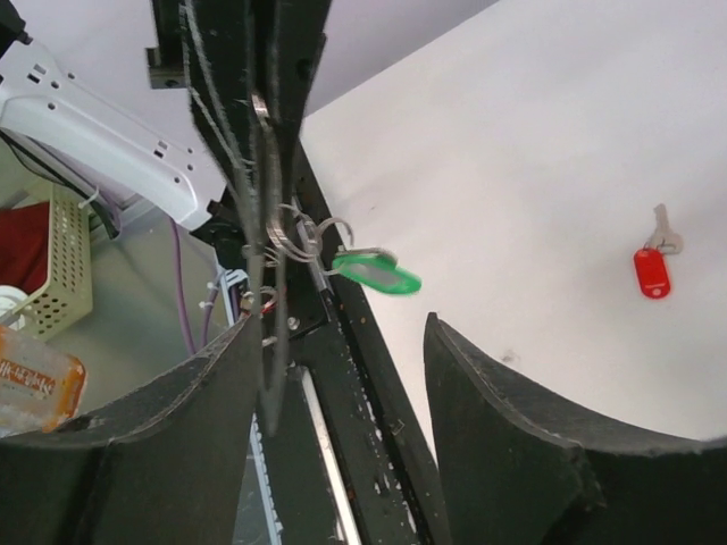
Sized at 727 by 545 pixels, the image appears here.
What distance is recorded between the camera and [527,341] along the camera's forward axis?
0.44 meters

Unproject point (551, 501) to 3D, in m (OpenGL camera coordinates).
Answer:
(0.024, -0.029, -0.063)

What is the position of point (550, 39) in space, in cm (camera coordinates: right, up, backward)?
(23.4, 29.3, -61.8)

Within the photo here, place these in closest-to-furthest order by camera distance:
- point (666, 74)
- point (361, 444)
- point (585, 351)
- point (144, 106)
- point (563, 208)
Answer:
1. point (585, 351)
2. point (361, 444)
3. point (563, 208)
4. point (666, 74)
5. point (144, 106)

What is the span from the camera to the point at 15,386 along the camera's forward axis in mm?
527

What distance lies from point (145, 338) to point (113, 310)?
97 mm

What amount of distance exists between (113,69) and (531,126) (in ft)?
1.83

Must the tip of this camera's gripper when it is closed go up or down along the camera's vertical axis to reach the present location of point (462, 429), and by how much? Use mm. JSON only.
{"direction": "down", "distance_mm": 18}

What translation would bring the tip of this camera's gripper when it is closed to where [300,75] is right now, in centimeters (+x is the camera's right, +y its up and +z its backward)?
(-1.8, 9.5, -4.4)

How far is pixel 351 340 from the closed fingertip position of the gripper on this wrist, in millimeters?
370

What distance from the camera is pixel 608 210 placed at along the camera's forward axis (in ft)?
1.55

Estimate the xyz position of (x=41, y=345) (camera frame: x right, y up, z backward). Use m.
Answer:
(-0.390, -0.089, -0.574)

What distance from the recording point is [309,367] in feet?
1.67

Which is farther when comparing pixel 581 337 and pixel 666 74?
pixel 666 74

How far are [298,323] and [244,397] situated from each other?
0.41 m

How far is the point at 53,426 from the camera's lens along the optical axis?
57.4cm

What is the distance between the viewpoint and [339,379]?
1.603 feet

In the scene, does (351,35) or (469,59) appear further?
(351,35)

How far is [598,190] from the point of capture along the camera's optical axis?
1.603 ft

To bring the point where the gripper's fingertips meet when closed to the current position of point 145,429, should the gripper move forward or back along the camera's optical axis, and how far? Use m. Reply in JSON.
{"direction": "back", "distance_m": 0.081}

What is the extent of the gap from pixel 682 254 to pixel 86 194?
31.54 inches

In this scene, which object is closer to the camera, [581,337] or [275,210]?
[275,210]

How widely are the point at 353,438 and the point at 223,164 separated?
30.7 cm

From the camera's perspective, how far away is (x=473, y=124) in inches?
23.51

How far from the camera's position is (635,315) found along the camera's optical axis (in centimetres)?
41.7

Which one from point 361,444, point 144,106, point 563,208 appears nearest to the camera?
point 361,444

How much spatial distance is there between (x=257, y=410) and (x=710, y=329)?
41.1cm
